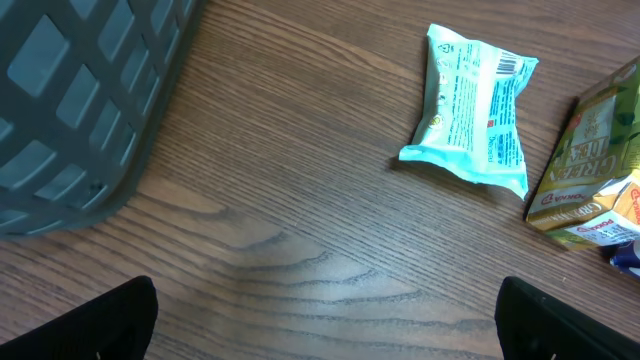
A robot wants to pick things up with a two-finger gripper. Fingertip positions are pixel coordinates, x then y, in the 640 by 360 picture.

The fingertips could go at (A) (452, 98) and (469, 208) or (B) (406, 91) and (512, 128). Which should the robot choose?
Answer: B

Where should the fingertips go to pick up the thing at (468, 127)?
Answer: [[411, 87], [518, 118]]

